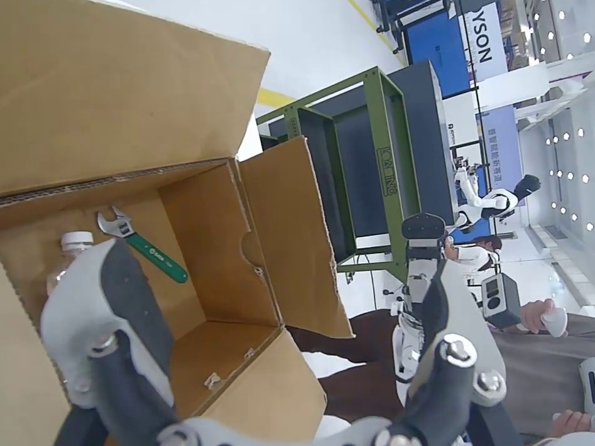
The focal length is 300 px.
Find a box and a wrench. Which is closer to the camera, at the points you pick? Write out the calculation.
Box: pixel (54, 88), depth ≈ 16.6 cm
Wrench: pixel (150, 248), depth ≈ 41.1 cm
Compare the depths: 16.6 < 41.1
Closer to the camera: box
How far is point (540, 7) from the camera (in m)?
4.94
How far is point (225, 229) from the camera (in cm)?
39.3
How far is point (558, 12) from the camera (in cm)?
476.7
